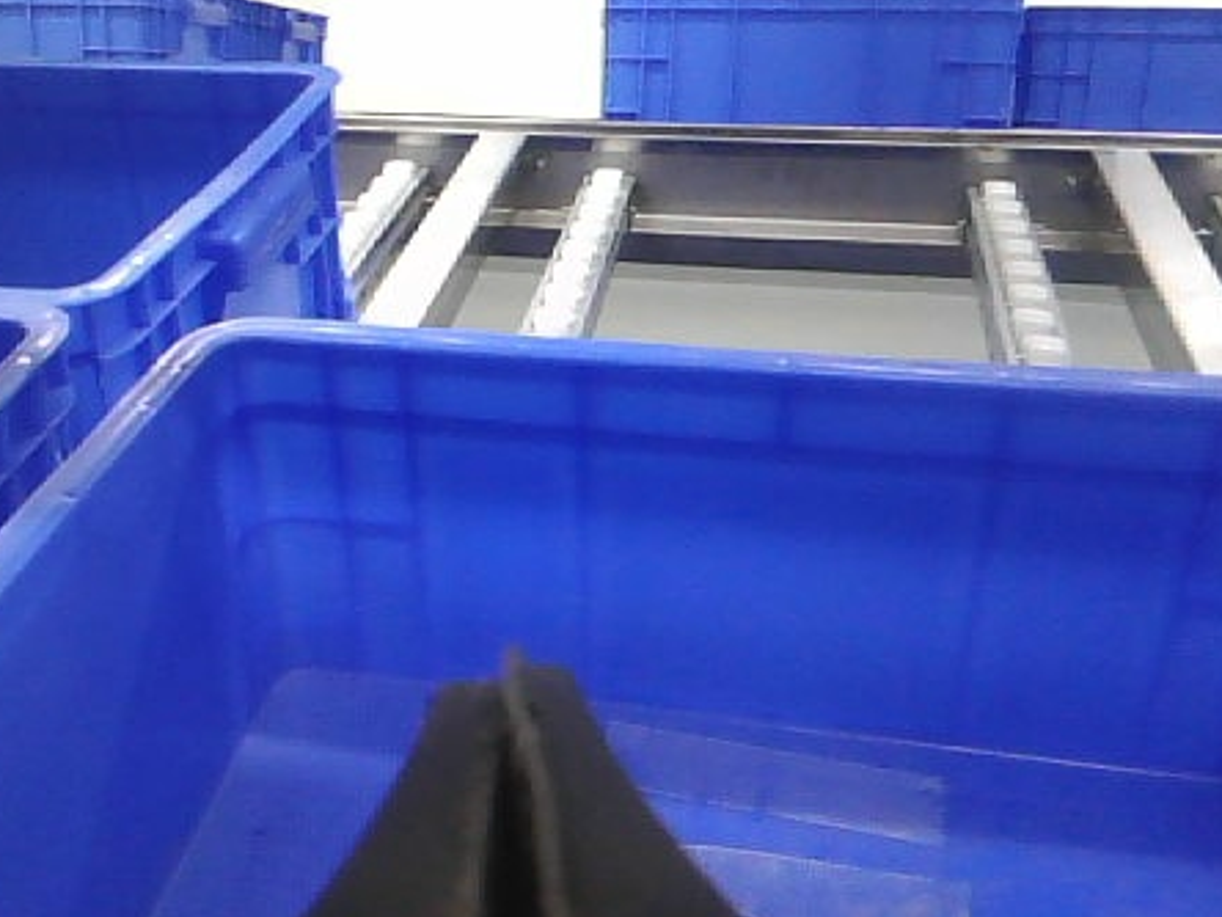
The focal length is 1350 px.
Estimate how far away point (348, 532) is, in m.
0.529
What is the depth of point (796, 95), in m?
1.483
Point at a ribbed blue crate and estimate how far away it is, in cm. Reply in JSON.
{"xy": [697, 50], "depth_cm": 149.2}
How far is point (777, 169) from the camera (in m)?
1.123
